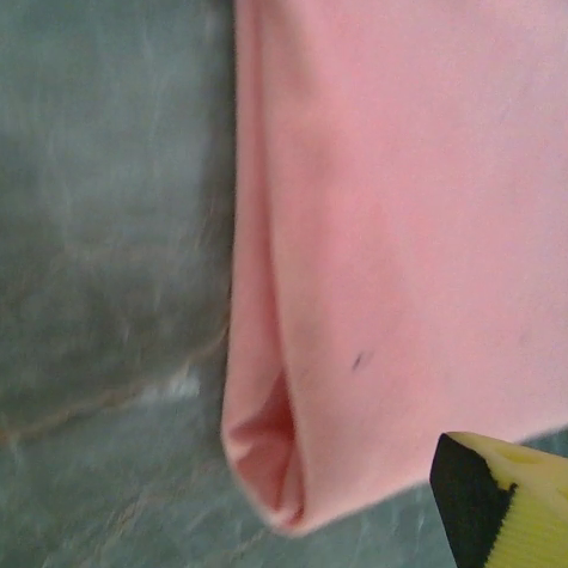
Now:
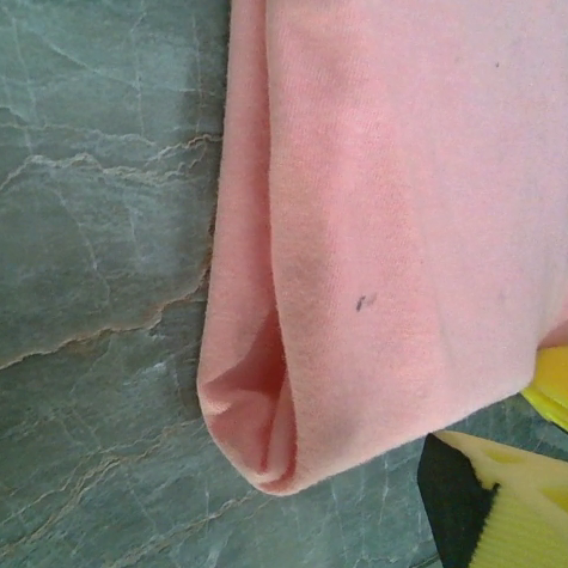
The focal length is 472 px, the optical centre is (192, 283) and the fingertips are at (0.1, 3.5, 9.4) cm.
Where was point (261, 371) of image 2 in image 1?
[278, 417]
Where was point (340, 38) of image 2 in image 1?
[326, 129]
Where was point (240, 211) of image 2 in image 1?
[253, 278]
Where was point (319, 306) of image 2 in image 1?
[322, 365]
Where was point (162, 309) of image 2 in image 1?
[188, 363]
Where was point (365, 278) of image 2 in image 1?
[361, 337]
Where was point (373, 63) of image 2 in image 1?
[359, 146]
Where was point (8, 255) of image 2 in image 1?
[54, 331]
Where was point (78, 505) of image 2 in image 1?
[120, 537]
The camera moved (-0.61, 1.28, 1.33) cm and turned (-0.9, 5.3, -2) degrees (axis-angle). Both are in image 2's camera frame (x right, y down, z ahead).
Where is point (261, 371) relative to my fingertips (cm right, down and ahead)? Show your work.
In image 1: (278, 417)
Lens distortion: small
Corrected for the turn = (278, 417) rotated by (0.9, -5.3, 2) degrees = (229, 410)
Disparity in y = 410 - 371 = 39 px
Pixels from centre = 410 - 283 = 127 px
Depth = (focal length * move down - pixels from centre * move ahead) / disparity = (472 * 1.28 - 127 * 1.33) / 39 = (604.16 - 168.91) / 39 = 435.25 / 39 = 11.2 cm
Right of the camera = (x - centre x) * depth / focal length = (261 - 192) * 11.2 / 472 = 1.6 cm
Down from the camera = (y - centre y) * depth / focal length = (371 - 283) * 11.2 / 472 = 2.1 cm
Offset = (right, down, depth) - fingertips = (1.6, 2.1, 11.2) - (0.1, 3.5, 9.4) = (1.5, -1.4, 1.8) cm
Between the fingers? no
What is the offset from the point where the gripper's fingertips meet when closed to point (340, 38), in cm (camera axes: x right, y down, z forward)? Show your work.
In image 1: (326, 129)
Lens distortion: small
Corrected for the turn = (326, 129) rotated by (0.9, -5.3, 2) degrees = (286, 128)
Disparity in y = 128 - 38 = 90 px
Pixels from centre = 128 - 283 = -155 px
Depth = (focal length * move down - pixels from centre * move ahead) / disparity = (472 * 1.28 - (-155) * 1.33) / 90 = (604.16 - (-206.15)) / 90 = 810.31 / 90 = 9.0 cm
Right of the camera = (x - centre x) * depth / focal length = (340 - 192) * 9.0 / 472 = 2.8 cm
Down from the camera = (y - centre y) * depth / focal length = (38 - 283) * 9.0 / 472 = -4.7 cm
Offset = (right, down, depth) - fingertips = (2.8, -4.7, 9.0) - (0.1, 3.5, 9.4) = (2.7, -8.2, -0.4) cm
Between the fingers? no
